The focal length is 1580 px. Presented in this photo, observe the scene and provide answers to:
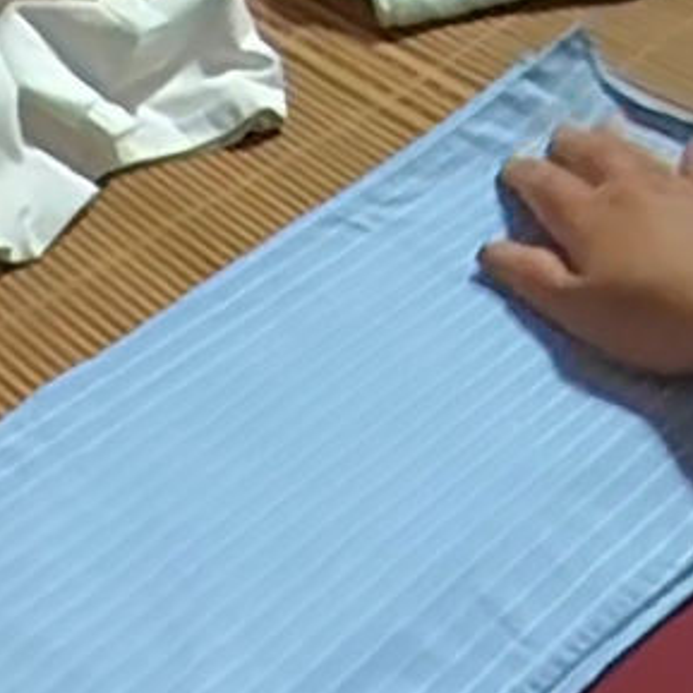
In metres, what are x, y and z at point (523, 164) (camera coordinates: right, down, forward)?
(0.078, -0.081, 0.705)

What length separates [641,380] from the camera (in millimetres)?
627

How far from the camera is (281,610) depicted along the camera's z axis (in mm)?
546

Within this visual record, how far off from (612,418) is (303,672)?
161 mm

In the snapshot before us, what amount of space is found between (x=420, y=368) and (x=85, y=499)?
0.494 ft

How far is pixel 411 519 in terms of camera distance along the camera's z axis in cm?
57.8

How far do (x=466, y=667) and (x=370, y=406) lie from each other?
12.9cm

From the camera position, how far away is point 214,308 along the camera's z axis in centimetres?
65.6

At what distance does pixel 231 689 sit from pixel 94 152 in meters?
0.286

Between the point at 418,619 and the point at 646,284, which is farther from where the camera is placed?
the point at 646,284

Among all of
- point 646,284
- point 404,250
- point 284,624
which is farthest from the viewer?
point 404,250

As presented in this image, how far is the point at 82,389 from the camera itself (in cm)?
62.0

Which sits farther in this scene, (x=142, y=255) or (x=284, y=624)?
(x=142, y=255)

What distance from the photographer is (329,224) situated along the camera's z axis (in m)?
0.700

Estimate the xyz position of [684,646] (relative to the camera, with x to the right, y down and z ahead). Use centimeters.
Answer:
(11.4, 10.1, 55.2)

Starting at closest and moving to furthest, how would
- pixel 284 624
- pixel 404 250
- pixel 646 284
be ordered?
1. pixel 284 624
2. pixel 646 284
3. pixel 404 250

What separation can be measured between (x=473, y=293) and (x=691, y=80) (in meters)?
0.176

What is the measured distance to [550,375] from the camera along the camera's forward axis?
0.633 meters

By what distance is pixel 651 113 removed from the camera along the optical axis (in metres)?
0.736

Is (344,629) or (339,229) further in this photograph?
(339,229)

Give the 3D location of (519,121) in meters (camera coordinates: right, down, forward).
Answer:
(0.080, -0.106, 0.744)

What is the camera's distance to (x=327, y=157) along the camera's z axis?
2.464 ft
